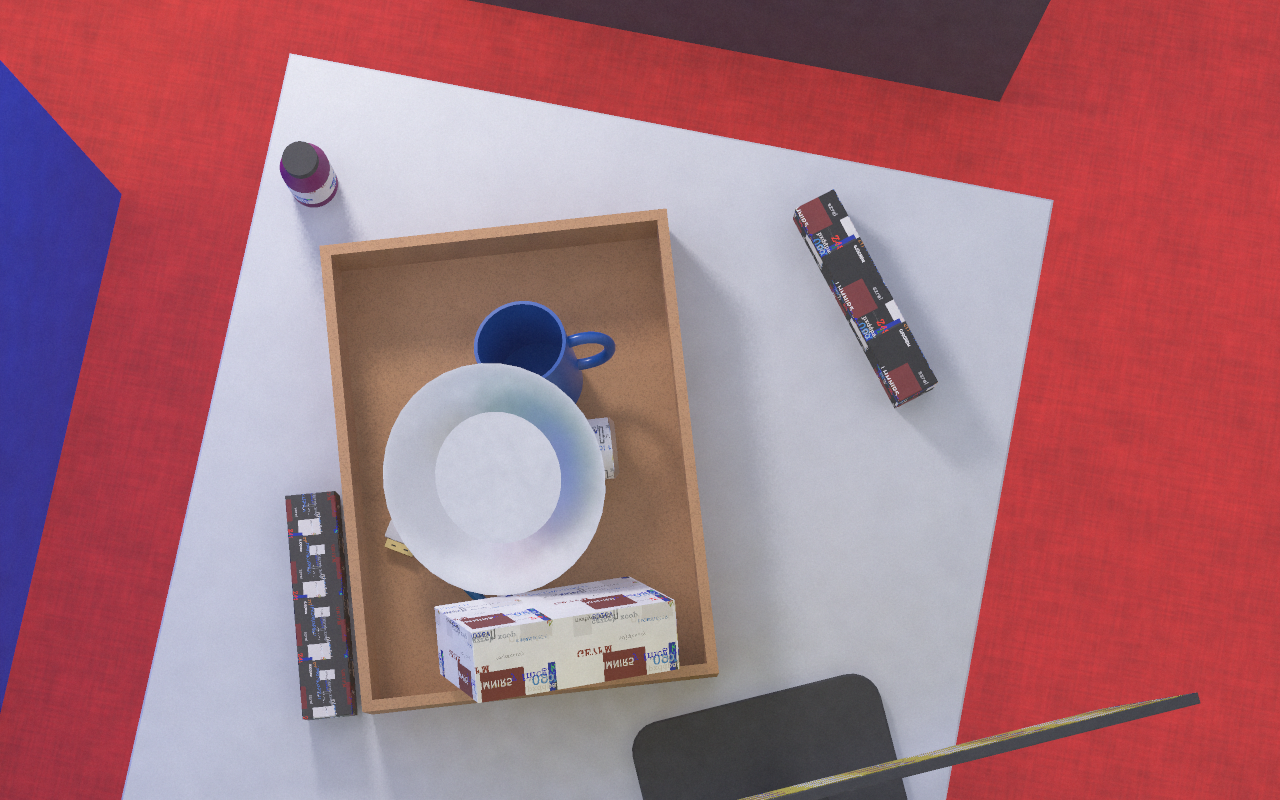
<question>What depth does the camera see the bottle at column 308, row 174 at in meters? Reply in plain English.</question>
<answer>Roughly 2.21 m.</answer>
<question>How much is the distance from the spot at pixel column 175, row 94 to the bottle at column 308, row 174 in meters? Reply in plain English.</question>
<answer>Approximately 1.08 m.</answer>
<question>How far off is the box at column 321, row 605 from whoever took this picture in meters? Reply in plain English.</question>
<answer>2.21 m, roughly.</answer>
